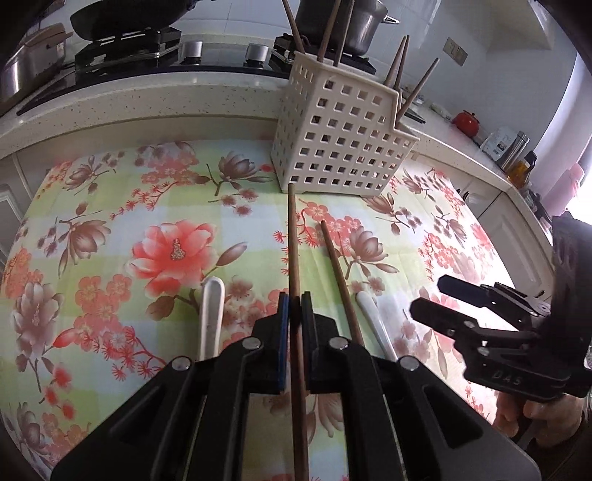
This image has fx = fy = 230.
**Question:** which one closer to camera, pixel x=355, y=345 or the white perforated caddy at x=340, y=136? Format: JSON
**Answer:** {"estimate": "pixel x=355, y=345"}

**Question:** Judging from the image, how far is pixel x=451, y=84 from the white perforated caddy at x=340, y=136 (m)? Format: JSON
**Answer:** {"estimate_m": 1.158}

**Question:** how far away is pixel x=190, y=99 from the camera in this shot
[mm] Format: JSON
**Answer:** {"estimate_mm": 192}

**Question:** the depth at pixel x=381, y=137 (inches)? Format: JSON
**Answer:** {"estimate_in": 8.2}

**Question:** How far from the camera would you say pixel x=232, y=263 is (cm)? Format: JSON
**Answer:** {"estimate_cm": 18.4}

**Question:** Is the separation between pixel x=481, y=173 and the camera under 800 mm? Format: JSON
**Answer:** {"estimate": true}

